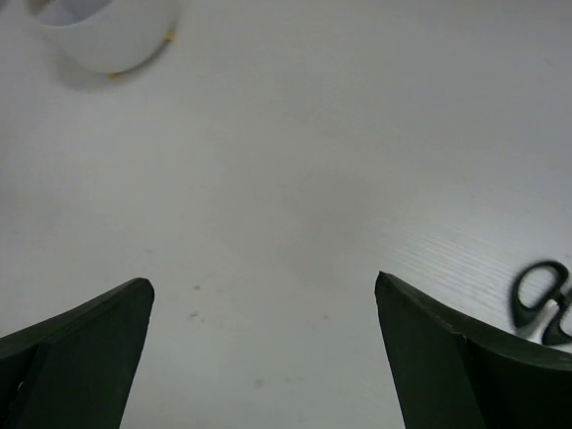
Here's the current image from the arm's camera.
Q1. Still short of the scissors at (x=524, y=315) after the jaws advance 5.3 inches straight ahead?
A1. no

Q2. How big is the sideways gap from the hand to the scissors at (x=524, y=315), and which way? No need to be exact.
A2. About 20 centimetres right, I think.

